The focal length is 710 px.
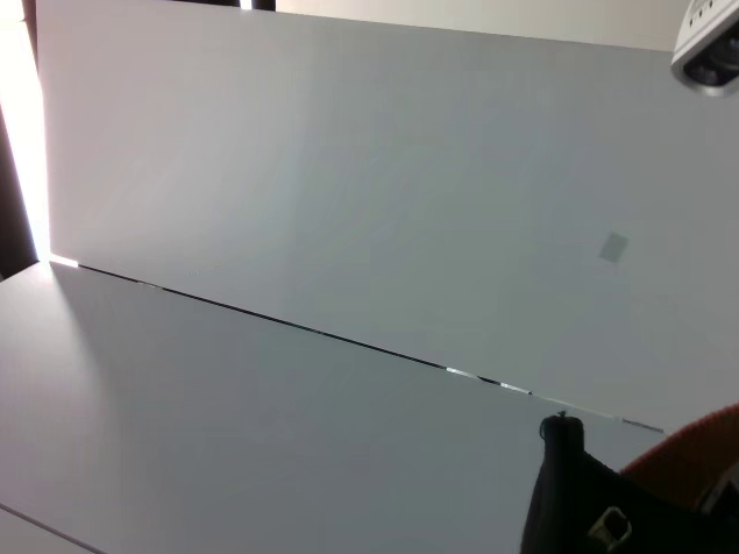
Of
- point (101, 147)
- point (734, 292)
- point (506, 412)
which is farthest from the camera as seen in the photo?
point (101, 147)

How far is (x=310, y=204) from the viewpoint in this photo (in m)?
0.832

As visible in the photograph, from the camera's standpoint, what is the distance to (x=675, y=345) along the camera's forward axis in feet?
2.392

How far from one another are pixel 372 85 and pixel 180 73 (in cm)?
24.1

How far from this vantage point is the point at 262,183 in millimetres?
846

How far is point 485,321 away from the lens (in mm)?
801

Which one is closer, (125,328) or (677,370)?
(677,370)

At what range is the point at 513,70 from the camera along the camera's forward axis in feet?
2.276

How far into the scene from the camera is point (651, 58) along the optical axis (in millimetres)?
646

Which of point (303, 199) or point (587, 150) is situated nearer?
point (587, 150)

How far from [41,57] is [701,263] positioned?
805mm

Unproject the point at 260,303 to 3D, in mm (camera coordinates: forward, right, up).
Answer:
(915, -142, -34)

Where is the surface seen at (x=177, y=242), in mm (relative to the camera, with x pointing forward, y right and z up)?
(929, -252, 45)

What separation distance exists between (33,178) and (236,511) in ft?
7.043

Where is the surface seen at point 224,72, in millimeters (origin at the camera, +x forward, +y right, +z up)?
(810, -165, 233)

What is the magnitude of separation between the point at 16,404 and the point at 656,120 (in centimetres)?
68.6

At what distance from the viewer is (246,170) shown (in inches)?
33.35

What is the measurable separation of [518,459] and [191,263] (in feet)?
1.587

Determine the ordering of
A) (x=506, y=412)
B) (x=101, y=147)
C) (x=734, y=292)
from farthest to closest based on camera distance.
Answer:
(x=101, y=147) > (x=506, y=412) > (x=734, y=292)

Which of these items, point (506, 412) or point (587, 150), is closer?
point (587, 150)

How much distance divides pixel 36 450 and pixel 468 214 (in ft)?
1.599

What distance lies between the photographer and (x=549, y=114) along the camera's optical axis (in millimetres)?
695

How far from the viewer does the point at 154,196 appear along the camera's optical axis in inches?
35.99
